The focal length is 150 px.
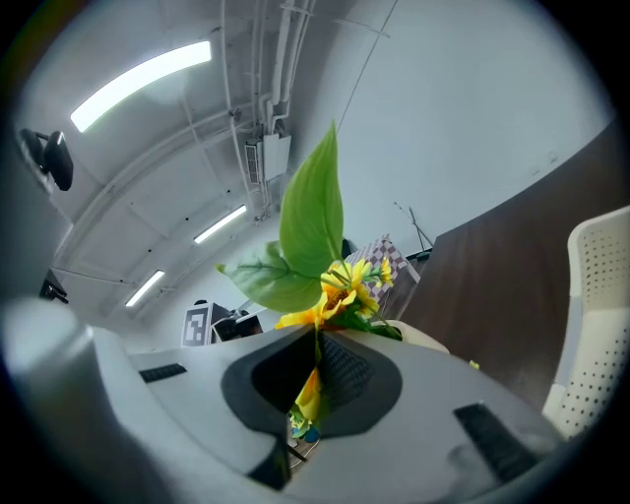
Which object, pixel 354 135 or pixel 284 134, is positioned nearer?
pixel 354 135

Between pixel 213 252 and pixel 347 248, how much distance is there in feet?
11.766

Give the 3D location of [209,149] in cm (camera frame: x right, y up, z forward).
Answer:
(-171.1, 157.6, 179.4)

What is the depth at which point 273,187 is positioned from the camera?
3538 millimetres

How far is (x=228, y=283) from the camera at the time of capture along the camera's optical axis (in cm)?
353.2

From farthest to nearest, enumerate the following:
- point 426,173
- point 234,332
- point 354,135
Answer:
point 354,135
point 426,173
point 234,332

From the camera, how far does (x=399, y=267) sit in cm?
139.2

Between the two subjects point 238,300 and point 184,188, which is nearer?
point 184,188

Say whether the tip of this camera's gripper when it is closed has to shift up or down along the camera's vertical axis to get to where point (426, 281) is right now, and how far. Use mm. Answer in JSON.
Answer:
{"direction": "down", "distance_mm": 58}

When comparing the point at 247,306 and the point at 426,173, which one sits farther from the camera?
the point at 247,306

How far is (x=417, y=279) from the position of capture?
143.7 centimetres

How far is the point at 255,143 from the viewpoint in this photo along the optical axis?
1826 mm

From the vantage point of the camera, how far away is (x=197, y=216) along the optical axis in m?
2.566

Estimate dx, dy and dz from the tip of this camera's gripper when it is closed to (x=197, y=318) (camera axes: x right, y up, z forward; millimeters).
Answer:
(-147, -38, 44)

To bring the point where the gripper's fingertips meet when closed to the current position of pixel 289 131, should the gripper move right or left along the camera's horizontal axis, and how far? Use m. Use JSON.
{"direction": "left", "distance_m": 0.471}

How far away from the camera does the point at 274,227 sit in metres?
4.292

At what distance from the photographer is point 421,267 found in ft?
5.734

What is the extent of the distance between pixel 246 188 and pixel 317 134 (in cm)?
160.7

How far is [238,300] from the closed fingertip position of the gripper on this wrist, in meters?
4.155

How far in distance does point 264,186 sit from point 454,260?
11.379ft

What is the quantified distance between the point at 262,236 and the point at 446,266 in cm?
424.4

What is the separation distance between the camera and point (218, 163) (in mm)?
2140

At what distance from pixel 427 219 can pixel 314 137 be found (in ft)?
6.574

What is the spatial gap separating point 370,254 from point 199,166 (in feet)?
9.475

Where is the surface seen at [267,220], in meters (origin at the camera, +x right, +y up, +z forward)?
(-1.490, 0.845, 4.313)

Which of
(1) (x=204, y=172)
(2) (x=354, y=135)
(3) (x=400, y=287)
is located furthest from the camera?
(1) (x=204, y=172)

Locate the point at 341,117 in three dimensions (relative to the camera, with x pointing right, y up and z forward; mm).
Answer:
(305, 1628, 1487)
